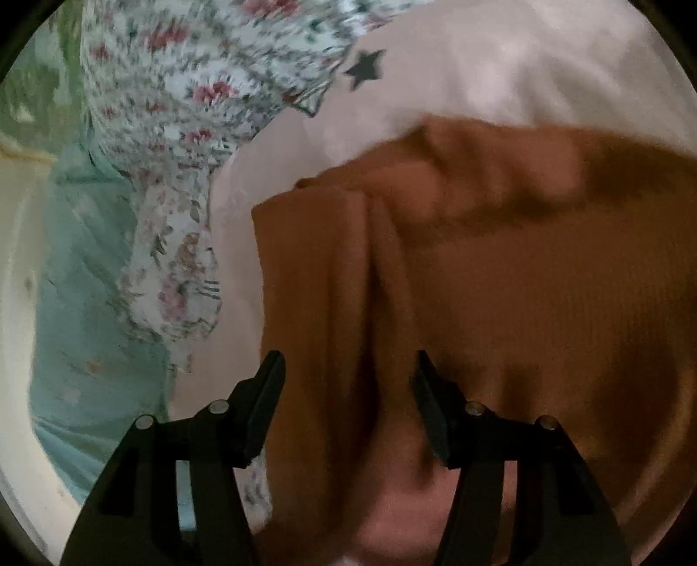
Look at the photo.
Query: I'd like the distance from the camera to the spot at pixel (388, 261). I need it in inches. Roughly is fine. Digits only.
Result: 5
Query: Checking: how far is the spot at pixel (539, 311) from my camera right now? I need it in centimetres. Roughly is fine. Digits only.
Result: 9
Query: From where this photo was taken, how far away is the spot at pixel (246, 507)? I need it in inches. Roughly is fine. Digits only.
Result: 11
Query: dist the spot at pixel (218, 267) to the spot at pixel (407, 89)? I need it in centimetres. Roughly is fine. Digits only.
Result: 37
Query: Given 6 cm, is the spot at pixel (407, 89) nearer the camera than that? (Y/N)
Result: N
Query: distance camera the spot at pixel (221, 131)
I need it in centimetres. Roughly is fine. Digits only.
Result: 33
